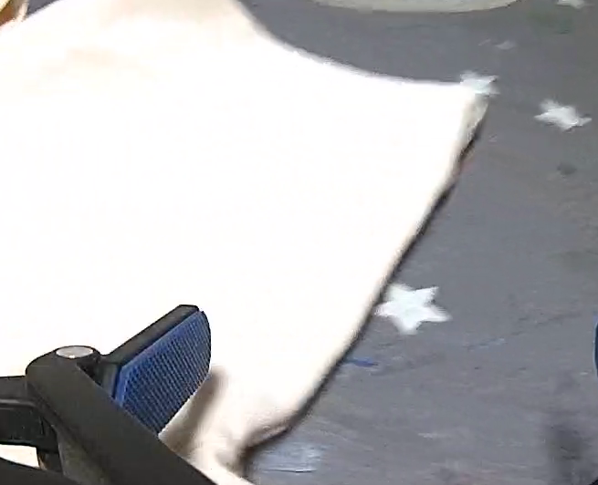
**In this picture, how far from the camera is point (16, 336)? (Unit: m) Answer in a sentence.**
In this image, the depth of point (16, 336) is roughly 0.186 meters.

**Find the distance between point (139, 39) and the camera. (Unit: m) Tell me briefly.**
The scene depth at point (139, 39) is 0.296 meters.

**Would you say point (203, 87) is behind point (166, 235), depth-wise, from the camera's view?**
yes

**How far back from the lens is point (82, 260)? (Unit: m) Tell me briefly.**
The distance between the lens and point (82, 260) is 0.212 meters.

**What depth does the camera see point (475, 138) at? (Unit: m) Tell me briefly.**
Point (475, 138) is at a depth of 0.296 meters.

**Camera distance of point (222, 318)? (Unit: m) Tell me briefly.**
The distance between the lens and point (222, 318) is 0.200 meters.

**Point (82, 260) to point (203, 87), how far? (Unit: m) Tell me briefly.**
The 3D distance between point (82, 260) and point (203, 87) comes to 0.110 meters.

